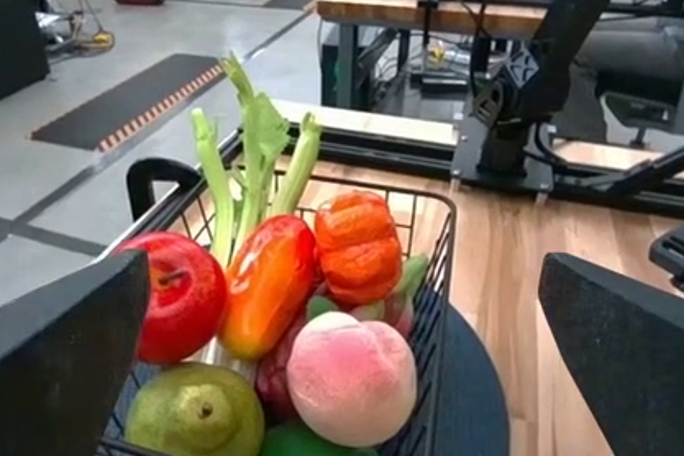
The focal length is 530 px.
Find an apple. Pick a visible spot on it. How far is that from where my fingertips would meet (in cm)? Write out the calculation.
Where the fingertips would meet: at (357, 278), depth ≈ 11.0 cm
Apple: at (179, 294), depth ≈ 31.4 cm
Forward = object depth - fingertip depth = 31.4 - 11.0 = 20.4 cm
Right of the fingertips ≈ -8.6 cm
Down from the fingertips ≈ 4.6 cm
Total distance = sqrt(forward^2 + right^2 + down^2) = sqrt(20.4^2 + (-8.6)^2 + 4.6^2) = 22.6 cm
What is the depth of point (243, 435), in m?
0.297
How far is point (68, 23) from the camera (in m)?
4.384
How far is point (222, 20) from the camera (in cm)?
473.8
